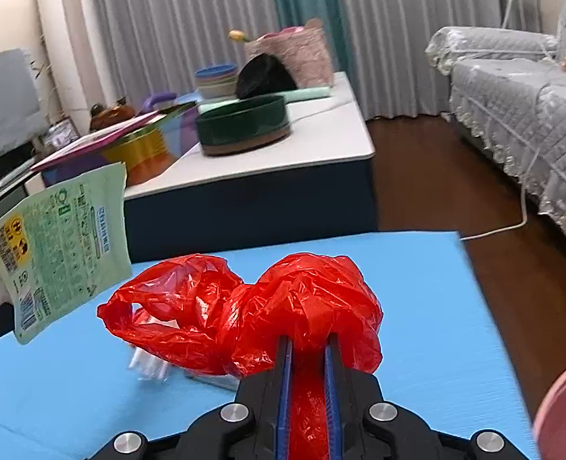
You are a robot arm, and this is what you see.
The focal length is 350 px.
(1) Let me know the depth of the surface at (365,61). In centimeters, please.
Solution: The camera is 192.9 cm from the surface at (365,61).
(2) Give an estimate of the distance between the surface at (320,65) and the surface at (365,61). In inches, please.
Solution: Close to 51.1 in.
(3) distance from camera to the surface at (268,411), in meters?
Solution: Close to 0.077 m.
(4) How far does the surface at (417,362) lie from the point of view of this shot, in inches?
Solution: Looks like 9.5 in.
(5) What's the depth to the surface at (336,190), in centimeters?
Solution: That's 39.7 cm.
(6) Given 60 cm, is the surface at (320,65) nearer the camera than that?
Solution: no
